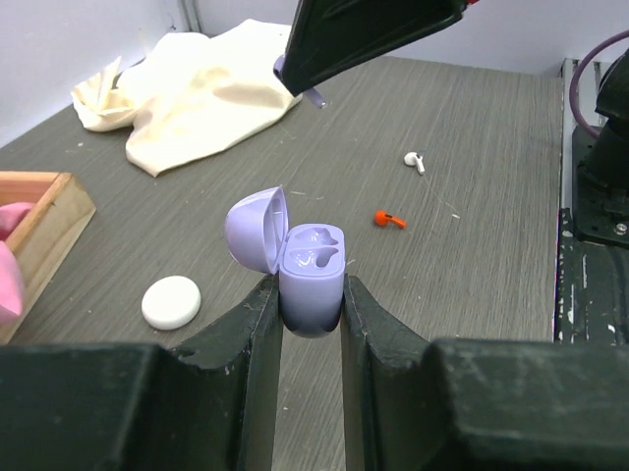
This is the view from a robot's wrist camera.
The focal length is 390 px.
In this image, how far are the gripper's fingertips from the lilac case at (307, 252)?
32 mm.

